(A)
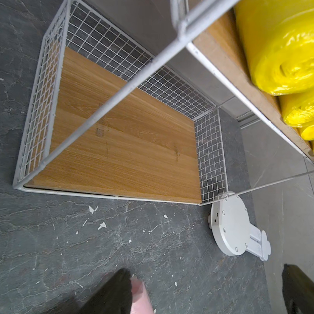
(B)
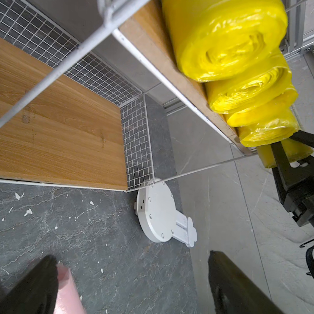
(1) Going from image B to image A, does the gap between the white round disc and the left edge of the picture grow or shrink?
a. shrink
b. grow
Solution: b
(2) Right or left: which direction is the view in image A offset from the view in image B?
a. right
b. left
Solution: b
